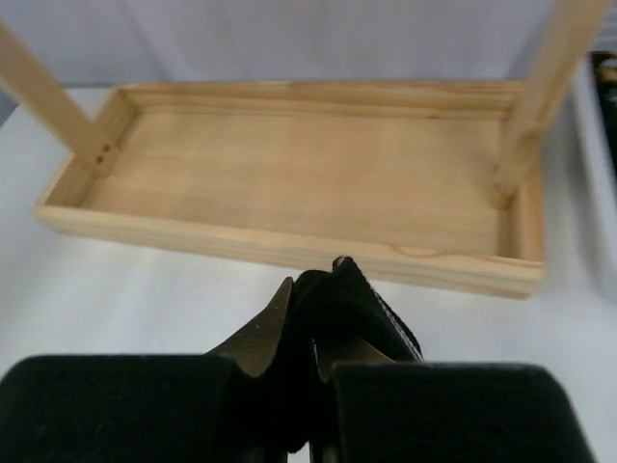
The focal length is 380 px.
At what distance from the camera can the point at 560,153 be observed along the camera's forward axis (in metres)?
0.41

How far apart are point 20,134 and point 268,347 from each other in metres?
0.77

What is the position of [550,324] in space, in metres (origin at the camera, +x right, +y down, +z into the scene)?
(0.214, 0.079, 0.330)

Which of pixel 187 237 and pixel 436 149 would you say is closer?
pixel 187 237

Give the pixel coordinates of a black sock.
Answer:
[337,299]

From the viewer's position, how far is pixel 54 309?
44.7cm

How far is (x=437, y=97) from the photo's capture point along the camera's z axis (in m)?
0.44

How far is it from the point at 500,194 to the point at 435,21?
244 millimetres

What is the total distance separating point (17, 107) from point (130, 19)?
1.014ft

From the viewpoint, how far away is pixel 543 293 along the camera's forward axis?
34.4 cm

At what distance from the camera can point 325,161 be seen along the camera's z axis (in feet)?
1.54

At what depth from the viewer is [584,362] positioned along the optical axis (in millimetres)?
311

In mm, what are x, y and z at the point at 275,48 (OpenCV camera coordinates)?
(-49, -272, 549)

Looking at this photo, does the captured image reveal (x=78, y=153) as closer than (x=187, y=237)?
No

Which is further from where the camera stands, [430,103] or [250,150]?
[250,150]

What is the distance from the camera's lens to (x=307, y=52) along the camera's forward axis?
54.2cm

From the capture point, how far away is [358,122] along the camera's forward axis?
49.0 centimetres

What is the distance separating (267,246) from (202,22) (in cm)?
37.2
